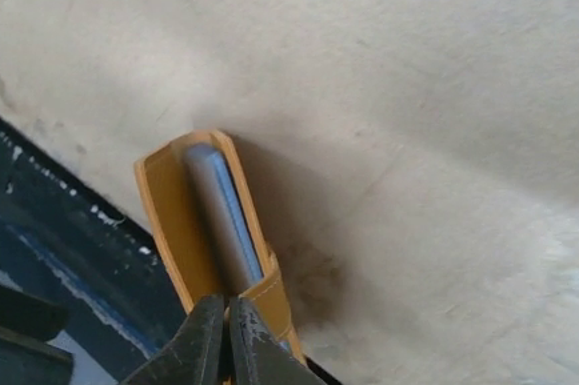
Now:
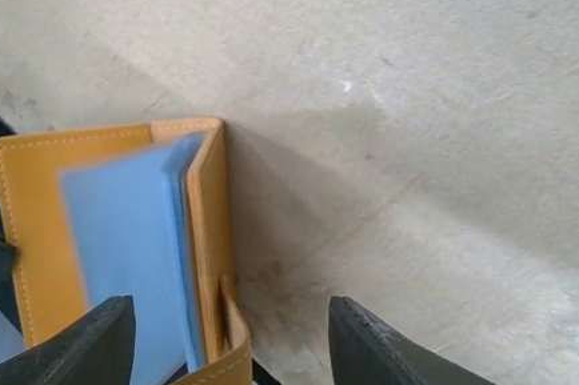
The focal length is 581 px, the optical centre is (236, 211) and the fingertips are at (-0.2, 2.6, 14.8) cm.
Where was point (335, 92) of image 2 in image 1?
[321, 78]
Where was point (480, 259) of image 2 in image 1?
[473, 216]
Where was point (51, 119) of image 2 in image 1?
[78, 138]
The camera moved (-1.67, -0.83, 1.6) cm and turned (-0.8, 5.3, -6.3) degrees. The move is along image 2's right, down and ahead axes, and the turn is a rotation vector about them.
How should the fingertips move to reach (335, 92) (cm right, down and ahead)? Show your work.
Same point in image 1: (321, 78)
Lens distortion: small
Corrected for the turn = (321, 78) rotated by (0.8, -5.3, 6.3) degrees = (281, 78)
Parallax in x = 281 − 335 = -54 px
Pixels from centre = 281 − 236 = 45 px
Depth = (focal length × move right − pixels from centre × move ahead) ÷ parallax = (581 × (-1.67) − 45 × 1.6) ÷ (-54) = (-970.27 − 72) ÷ (-54) = -1042.27 ÷ (-54) = 19.3 cm
Right of the camera = (x − centre x) × depth ÷ focal length = (335 − 236) × 19.3 ÷ 581 = 3.3 cm
Down from the camera = (y − centre y) × depth ÷ focal length = (92 − 211) × 19.3 ÷ 581 = -4.0 cm
Offset = (right, down, depth) − fingertips = (3.3, -4.0, 19.3) − (-0.2, 2.6, 14.8) = (3.5, -6.6, 4.5) cm
Would closing now pinch that exact spot? no
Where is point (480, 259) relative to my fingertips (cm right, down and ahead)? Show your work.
Same point in image 1: (473, 216)
Lens distortion: small
Corrected for the turn = (473, 216) rotated by (0.8, -5.3, 6.3) degrees = (411, 230)
Parallax in x = 411 − 480 = -69 px
Pixels from centre = 411 − 236 = 175 px
Depth = (focal length × move right − pixels from centre × move ahead) ÷ parallax = (581 × (-1.67) − 175 × 1.6) ÷ (-69) = (-970.27 − 280) ÷ (-69) = -1250.27 ÷ (-69) = 18.1 cm
Right of the camera = (x − centre x) × depth ÷ focal length = (480 − 236) × 18.1 ÷ 581 = 7.6 cm
Down from the camera = (y − centre y) × depth ÷ focal length = (259 − 211) × 18.1 ÷ 581 = 1.5 cm
Offset = (right, down, depth) − fingertips = (7.6, 1.5, 18.1) − (-0.2, 2.6, 14.8) = (7.8, -1.1, 3.3) cm
Would closing now pinch that exact spot? no
